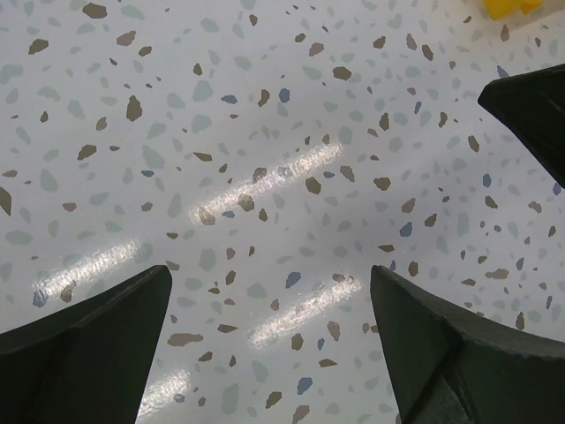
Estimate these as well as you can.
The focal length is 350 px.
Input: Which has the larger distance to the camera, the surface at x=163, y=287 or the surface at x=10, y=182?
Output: the surface at x=10, y=182
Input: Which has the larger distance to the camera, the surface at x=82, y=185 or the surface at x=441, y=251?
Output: the surface at x=441, y=251
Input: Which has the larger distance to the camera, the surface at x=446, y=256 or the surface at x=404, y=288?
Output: the surface at x=446, y=256
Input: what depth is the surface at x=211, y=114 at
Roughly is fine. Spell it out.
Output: thirty-four centimetres
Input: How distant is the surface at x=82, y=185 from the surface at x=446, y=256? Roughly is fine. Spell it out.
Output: thirty-seven centimetres
